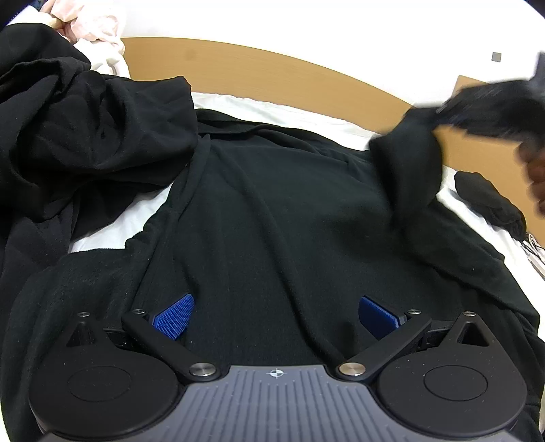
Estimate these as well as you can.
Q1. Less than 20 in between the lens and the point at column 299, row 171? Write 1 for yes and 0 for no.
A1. 1

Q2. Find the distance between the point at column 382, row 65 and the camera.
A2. 917 mm

